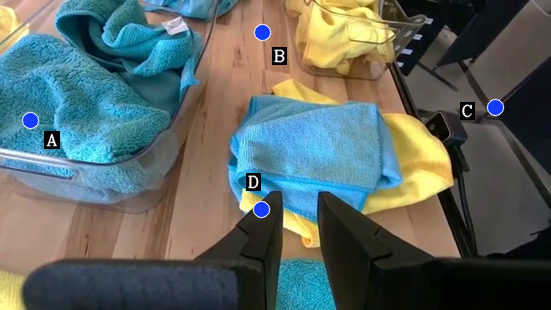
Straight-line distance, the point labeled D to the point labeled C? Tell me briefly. About 233.6 cm, straight-line.
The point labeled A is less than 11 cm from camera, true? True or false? false
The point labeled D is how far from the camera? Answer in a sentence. I'd estimate 8.7 cm.
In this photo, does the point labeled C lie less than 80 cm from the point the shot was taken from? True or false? false
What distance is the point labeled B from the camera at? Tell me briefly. About 48.0 cm from the camera.
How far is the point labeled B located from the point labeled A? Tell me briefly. Roughly 36.1 cm.
